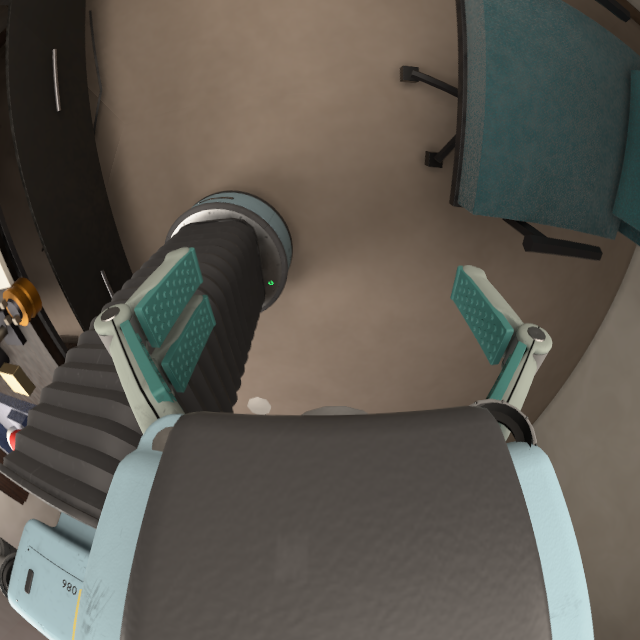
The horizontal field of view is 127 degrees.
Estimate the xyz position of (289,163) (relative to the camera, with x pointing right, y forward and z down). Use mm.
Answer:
(-118, 1006, -607)

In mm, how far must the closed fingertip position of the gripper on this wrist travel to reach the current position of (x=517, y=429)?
102

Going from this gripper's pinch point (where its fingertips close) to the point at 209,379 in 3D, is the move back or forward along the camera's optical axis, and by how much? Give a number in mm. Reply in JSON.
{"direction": "forward", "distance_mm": 431}

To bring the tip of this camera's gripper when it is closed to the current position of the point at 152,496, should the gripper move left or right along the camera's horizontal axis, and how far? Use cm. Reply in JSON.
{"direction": "left", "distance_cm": 1.8}

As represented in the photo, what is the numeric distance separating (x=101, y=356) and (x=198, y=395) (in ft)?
0.65

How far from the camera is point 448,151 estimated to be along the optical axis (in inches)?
34.41

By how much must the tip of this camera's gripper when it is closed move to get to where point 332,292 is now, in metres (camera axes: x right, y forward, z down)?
(0.055, 1.246, -0.114)

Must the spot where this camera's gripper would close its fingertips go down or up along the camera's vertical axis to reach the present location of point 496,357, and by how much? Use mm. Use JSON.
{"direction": "down", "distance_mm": 32}

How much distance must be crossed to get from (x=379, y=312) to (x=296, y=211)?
65.2 centimetres

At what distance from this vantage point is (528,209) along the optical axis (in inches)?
20.40

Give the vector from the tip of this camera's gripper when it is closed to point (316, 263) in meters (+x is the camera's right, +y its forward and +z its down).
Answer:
(-0.020, 1.151, -0.236)

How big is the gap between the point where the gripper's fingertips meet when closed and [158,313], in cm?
7.5

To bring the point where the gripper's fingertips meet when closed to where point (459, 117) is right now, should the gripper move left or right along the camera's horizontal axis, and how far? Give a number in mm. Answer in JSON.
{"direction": "right", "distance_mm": 314}

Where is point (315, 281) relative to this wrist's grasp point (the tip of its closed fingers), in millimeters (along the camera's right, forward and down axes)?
(-25, 1209, -162)

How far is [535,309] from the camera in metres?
1.41

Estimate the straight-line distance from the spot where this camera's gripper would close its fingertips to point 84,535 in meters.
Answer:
0.54

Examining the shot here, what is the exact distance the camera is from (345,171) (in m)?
1.02

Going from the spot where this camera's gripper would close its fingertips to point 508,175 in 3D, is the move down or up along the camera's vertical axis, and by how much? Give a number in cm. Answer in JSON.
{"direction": "up", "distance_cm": 29.5}

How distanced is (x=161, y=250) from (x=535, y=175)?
101.2 centimetres

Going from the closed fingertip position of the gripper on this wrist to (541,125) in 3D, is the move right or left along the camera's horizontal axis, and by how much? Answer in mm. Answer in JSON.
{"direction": "right", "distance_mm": 473}
